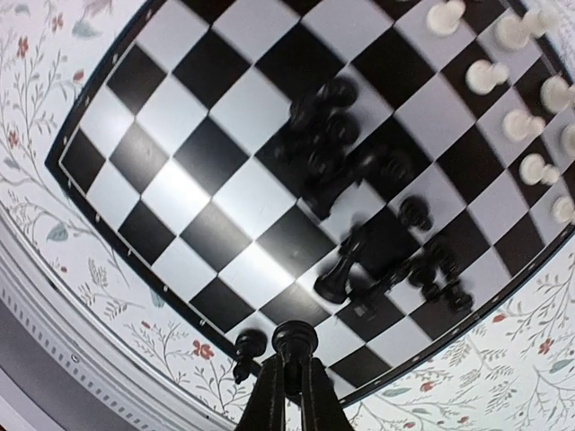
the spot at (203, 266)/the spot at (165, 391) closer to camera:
The spot at (203, 266)
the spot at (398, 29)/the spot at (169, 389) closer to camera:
The spot at (398, 29)
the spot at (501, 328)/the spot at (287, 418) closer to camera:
The spot at (501, 328)
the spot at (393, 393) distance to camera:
21 cm
